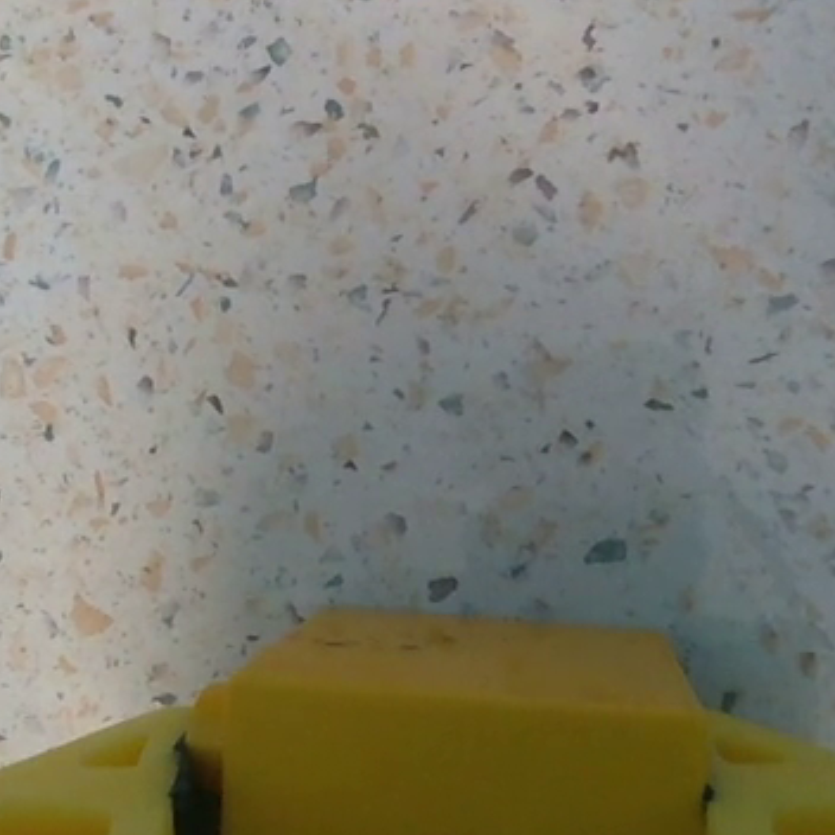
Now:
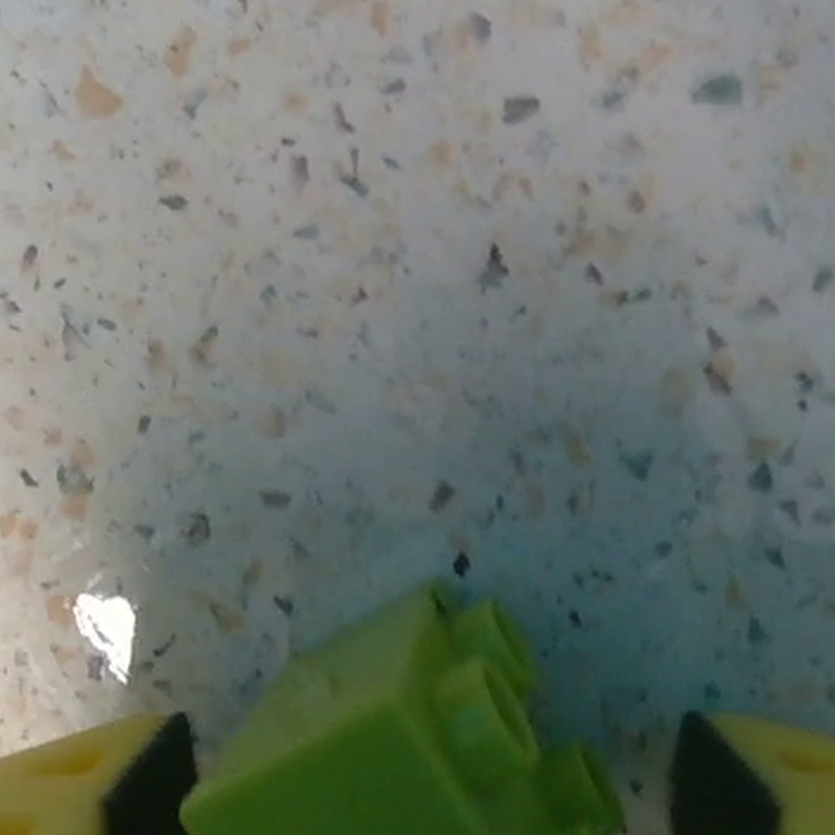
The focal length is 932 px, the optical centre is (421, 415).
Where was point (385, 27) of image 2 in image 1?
[318, 534]
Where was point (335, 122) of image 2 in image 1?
[289, 617]
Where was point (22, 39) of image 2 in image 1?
[23, 577]
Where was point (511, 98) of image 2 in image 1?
[433, 580]
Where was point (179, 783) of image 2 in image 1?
on the gripper
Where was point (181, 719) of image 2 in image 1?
on the gripper
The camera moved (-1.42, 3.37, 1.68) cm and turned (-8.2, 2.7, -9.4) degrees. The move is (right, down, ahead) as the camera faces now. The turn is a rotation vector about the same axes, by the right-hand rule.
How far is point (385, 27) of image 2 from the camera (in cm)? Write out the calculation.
Match in image 1: (318, 534)
Lens distortion: small
Corrected for the turn = (318, 534) rotated by (8.2, -2.7, 9.4) degrees = (267, 379)
Disparity in y = 379 - 27 = 352 px
Pixels from centre = 379 - 415 = -36 px
Depth = (focal length · move down - pixels from centre · move ahead) / disparity = (932 · 3.37 - (-36) · 1.68) / 352 = (3140.84 - (-60.48)) / 352 = 3201.32 / 352 = 9.1 cm
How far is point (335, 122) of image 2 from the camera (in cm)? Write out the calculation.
Match in image 1: (289, 617)
Lens distortion: small
Corrected for the turn = (289, 617) rotated by (8.2, -2.7, 9.4) degrees = (227, 455)
Disparity in y = 455 - 122 = 333 px
Pixels from centre = 455 - 415 = 40 px
Depth = (focal length · move down - pixels from centre · move ahead) / disparity = (932 · 3.37 - 40 · 1.68) / 333 = (3140.84 - 67.2) / 333 = 3073.64 / 333 = 9.2 cm
